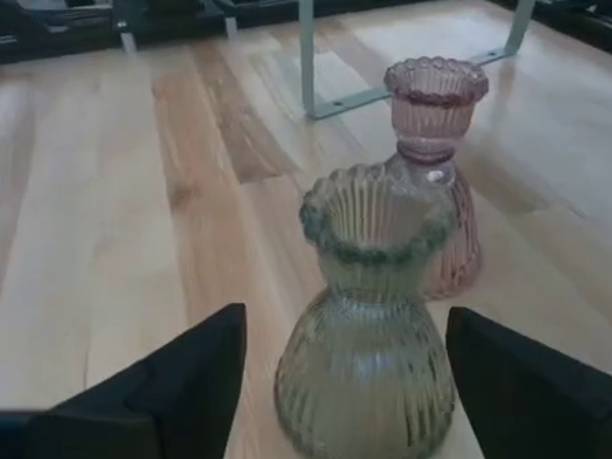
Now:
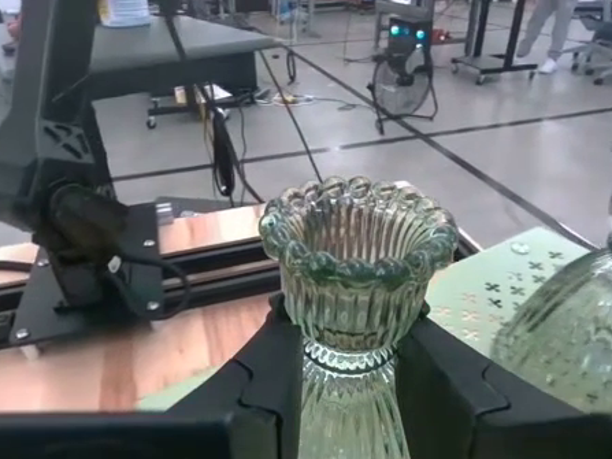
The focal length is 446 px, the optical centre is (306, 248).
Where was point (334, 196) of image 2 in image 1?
moved
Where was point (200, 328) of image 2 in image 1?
[268, 33]
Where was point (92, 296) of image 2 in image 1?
[176, 3]
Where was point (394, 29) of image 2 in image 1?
out of view
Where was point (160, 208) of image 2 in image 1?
out of view
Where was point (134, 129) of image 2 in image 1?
hidden
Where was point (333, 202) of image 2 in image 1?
moved
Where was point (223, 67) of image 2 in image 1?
out of view
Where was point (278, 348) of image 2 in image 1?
on the gripper
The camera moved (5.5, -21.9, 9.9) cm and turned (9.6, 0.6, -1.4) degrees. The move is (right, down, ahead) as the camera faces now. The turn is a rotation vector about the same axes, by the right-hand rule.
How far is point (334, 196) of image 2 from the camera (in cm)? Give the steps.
Match in image 1: it moved, so can't triangulate
Estimated depth ≈ 11.3 cm
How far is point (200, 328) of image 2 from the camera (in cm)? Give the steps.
Match in image 1: (268, 33)
Lens distortion: small
Corrected for the turn = (268, 33) rotated by (-9.6, -0.6, 1.4) degrees = (270, 118)
Shift in y = 118 - 328 = -210 px
Pixels from centre = 118 - 248 = -130 px
Depth = (focal length × move down - pixels from centre × move ahead) / shift = (446 × (-21.9) - (-130) × 9.9) / (-210) = (-9767.4 - (-1287)) / (-210) = -8480.4 / (-210) = 40.4 cm
